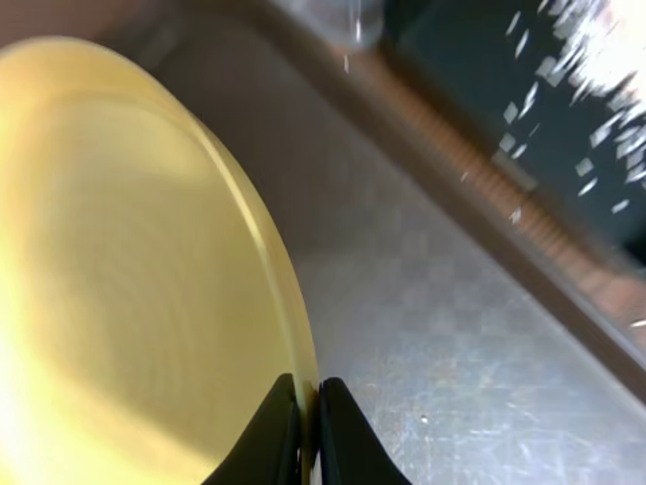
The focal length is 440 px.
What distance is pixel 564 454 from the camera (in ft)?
0.688

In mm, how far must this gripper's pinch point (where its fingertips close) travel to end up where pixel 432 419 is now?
141

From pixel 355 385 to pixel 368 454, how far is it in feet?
0.525

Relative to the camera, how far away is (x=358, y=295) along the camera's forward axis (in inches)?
8.55

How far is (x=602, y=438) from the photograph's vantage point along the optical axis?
209mm

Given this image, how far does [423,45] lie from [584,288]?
5.61 inches

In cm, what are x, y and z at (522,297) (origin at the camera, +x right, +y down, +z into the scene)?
(9.6, 2.6, 21.3)

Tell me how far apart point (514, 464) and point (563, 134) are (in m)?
0.162

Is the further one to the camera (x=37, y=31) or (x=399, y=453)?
(x=37, y=31)

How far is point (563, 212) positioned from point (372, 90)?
0.361 ft

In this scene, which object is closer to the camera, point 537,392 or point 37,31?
point 537,392

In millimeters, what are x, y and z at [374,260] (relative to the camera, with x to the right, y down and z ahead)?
(25, 9, 217)

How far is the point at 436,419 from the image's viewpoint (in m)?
0.213

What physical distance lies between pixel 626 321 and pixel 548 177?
0.078 meters

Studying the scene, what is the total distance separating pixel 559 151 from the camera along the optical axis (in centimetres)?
21.5

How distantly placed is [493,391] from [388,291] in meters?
0.070

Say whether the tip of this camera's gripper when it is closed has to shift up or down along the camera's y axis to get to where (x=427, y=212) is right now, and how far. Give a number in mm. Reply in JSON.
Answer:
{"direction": "up", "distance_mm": 49}

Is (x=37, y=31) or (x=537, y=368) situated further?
(x=37, y=31)

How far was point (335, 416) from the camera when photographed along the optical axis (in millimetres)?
73

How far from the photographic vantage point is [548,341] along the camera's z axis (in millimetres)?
212

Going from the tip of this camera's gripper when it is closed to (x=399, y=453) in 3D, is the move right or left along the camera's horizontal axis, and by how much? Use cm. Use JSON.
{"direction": "right", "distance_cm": 4.0}

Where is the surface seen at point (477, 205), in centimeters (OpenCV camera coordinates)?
(7.5, -1.8, 21.5)

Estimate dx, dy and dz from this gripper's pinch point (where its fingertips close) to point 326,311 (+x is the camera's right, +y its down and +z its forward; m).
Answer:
(0.005, 0.001, 0.123)

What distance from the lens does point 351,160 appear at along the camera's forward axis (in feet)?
0.719

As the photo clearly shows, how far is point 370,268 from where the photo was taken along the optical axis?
0.712ft
